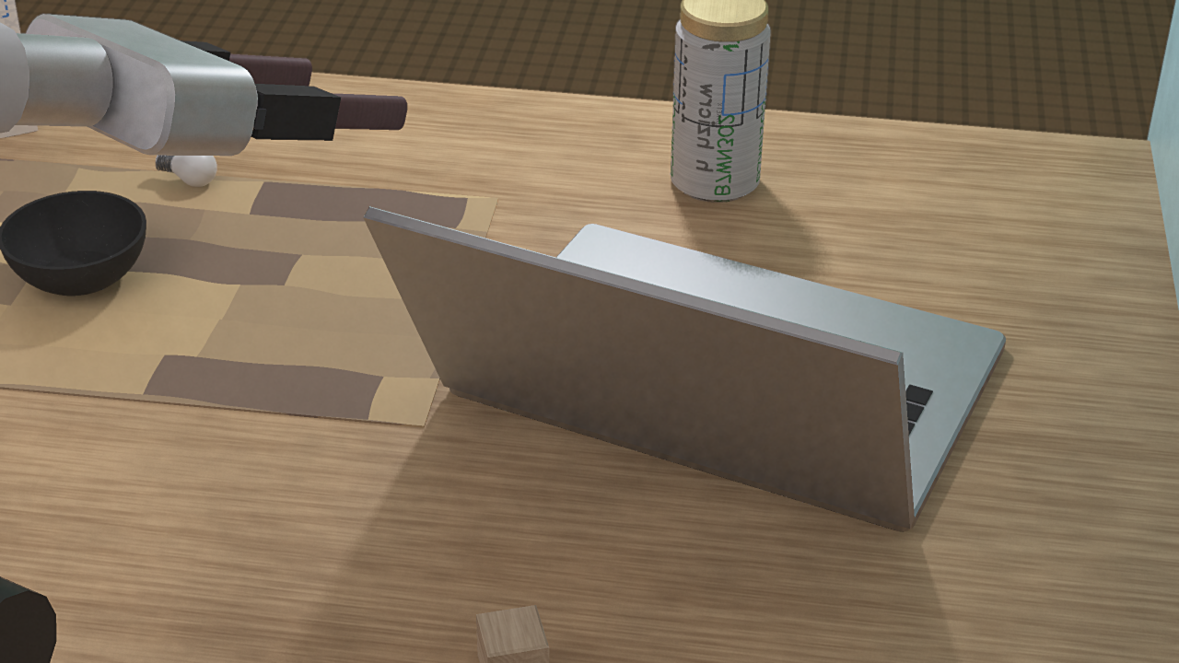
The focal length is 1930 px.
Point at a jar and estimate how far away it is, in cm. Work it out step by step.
Pixel: (719, 98)
Edges: (674, 98), (765, 102)
Size in the image = √((765 − 674)² + (102 − 98)²) = 91 px
Actual size ≈ 6.7 cm
Depth = focal length × actual size / size in the image = 1930 × 6.7 / 91 = 142.1 cm
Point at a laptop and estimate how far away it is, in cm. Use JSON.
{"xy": [699, 360], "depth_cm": 107.1}
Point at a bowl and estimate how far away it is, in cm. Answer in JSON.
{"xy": [74, 240], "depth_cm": 138.3}
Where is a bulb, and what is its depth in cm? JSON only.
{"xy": [189, 168], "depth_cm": 144.3}
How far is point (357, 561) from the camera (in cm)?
112.9
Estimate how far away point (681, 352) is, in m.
1.07
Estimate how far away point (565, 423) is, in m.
1.22
